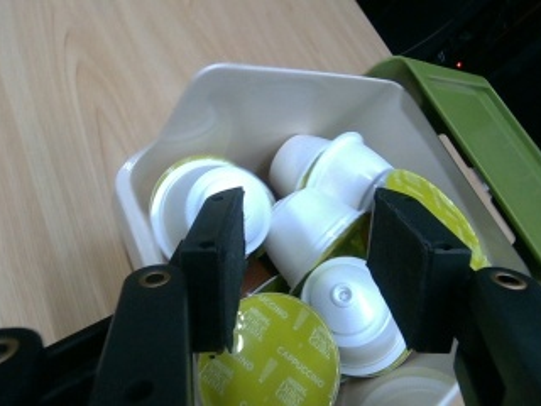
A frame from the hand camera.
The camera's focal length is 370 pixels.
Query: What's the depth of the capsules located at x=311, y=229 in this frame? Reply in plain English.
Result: The distance between the lens and the capsules located at x=311, y=229 is 15.4 cm.
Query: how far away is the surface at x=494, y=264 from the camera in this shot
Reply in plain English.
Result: From the lens, the surface at x=494, y=264 is about 18.7 cm away.
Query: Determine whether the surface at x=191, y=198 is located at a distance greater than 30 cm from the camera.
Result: No.
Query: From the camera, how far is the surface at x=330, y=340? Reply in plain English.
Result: Looking through the camera, the surface at x=330, y=340 is about 14.0 cm away.
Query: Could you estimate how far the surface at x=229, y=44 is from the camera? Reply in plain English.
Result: By my estimate, the surface at x=229, y=44 is 34.6 cm from the camera.
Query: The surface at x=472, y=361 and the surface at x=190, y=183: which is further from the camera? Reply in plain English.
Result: Measured from the camera, the farther of the surface at x=472, y=361 and the surface at x=190, y=183 is the surface at x=190, y=183.
